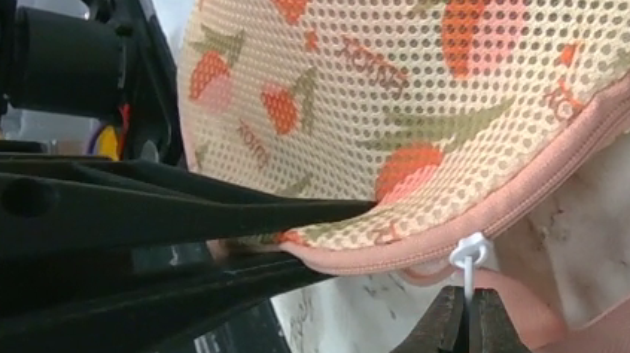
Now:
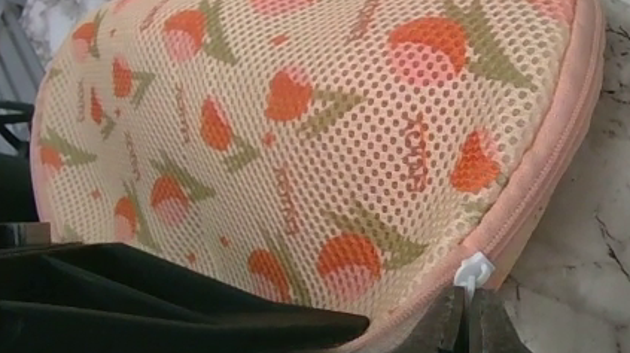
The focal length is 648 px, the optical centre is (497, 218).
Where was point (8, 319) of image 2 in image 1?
moved
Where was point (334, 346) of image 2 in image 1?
out of view
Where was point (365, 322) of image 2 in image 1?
out of view
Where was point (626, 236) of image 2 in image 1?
out of view
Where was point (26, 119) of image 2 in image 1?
out of view
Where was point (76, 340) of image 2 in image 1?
moved
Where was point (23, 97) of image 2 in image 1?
out of view
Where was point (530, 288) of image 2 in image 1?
out of view
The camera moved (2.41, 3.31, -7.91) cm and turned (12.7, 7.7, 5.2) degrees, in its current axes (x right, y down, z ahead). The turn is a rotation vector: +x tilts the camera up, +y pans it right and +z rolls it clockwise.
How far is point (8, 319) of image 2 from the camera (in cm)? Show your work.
Match in image 1: it moved, so can't triangulate
Depth ≈ 11.9 cm
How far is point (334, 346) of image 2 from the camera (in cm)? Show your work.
Match in image 1: out of view, so can't triangulate
Depth ≈ 16.0 cm
